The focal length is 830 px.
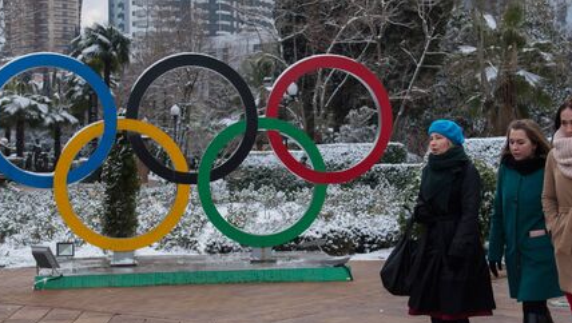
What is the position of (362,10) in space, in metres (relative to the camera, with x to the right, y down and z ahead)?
(2.25, -4.44, 24.10)

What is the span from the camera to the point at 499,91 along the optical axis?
2141 centimetres

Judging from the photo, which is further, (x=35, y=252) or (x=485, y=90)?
(x=485, y=90)

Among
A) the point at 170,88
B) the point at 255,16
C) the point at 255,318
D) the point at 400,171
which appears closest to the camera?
the point at 255,318

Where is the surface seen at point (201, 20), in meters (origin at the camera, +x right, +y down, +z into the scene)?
(-4.02, -6.69, 39.34)

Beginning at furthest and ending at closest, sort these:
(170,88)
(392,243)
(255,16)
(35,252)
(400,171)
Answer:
(170,88), (255,16), (400,171), (392,243), (35,252)

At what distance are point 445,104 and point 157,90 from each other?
1274cm

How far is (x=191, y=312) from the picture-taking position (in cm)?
745

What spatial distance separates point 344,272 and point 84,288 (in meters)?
2.79

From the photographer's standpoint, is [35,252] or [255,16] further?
[255,16]

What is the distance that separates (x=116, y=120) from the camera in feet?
31.4

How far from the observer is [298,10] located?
29.5 meters

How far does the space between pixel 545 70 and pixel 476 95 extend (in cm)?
209

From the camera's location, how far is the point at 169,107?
37.5 m

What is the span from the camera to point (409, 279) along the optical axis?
4.96m

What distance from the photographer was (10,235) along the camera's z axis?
39.3ft

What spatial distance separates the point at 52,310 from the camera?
769 centimetres

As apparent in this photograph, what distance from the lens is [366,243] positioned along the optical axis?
11.4m

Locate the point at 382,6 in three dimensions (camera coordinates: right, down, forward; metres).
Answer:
(2.76, -4.44, 23.45)

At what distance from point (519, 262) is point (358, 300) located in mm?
3233

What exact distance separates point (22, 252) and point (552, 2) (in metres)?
28.4

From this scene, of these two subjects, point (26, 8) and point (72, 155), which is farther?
point (26, 8)

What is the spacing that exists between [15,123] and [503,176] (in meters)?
32.6
